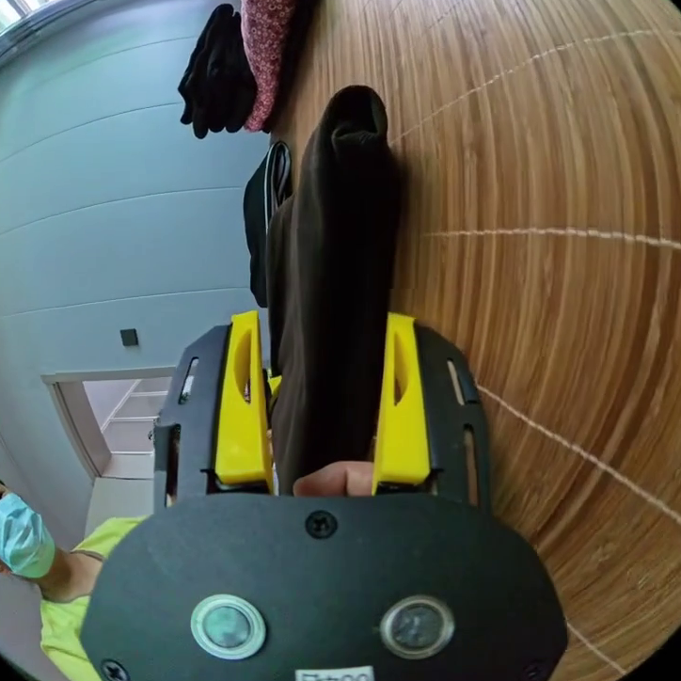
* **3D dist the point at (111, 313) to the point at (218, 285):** 0.8 m.
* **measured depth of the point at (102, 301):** 1.3 m.
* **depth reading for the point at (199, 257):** 1.4 m.
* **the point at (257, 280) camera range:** 0.8 m.
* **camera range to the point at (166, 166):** 1.1 m.
